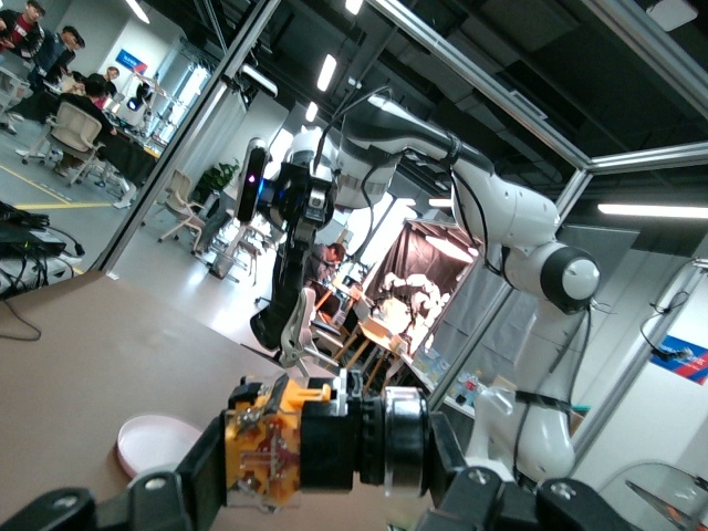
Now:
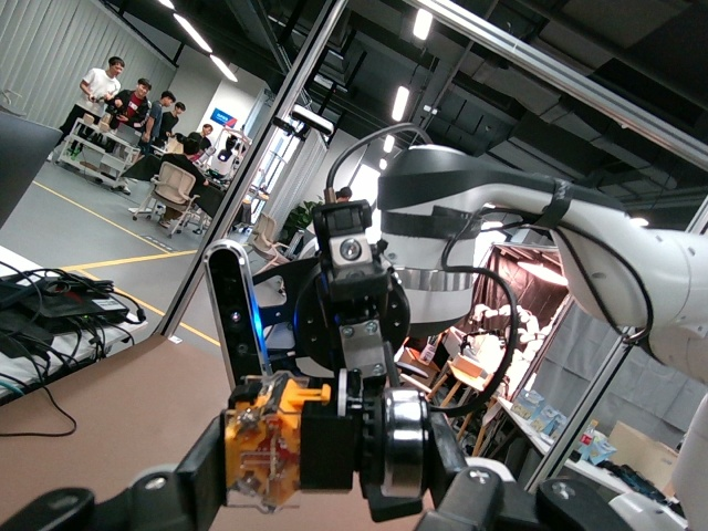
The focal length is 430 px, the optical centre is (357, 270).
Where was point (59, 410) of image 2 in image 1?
[21, 321]
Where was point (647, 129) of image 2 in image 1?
[533, 124]
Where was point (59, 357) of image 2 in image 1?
[7, 278]
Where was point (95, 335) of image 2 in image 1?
[38, 263]
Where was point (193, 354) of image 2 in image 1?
[131, 289]
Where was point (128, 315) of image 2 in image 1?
[67, 249]
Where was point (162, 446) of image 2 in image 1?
[118, 357]
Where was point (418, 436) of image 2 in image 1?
moved
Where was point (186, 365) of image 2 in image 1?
[126, 298]
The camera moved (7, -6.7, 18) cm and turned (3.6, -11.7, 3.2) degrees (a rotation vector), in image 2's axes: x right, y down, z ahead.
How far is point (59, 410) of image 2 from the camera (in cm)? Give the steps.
In image 1: (21, 321)
Lens distortion: small
Without the rotation = (21, 321) rotated by (-3.6, 11.7, -3.2) degrees = (146, 355)
Parallax in x = 146 - 59 = 87 px
Pixels from centre = 146 - 357 = -211 px
Depth = (focal length * move right - pixels from centre * move ahead) / parallax = (430 * 7 - (-211) * 18) / 87 = (3010 - (-3798)) / 87 = 6808 / 87 = 78.3 cm
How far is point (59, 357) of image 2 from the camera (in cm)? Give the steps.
In image 1: (7, 278)
Lens distortion: small
Without the rotation = (7, 278) rotated by (-3.6, 11.7, -3.2) degrees = (134, 317)
Parallax in x = 134 - 59 = 75 px
Pixels from centre = 134 - 357 = -223 px
Depth = (focal length * move right - pixels from centre * move ahead) / parallax = (430 * 7 - (-223) * 18) / 75 = (3010 - (-4014)) / 75 = 7024 / 75 = 93.7 cm
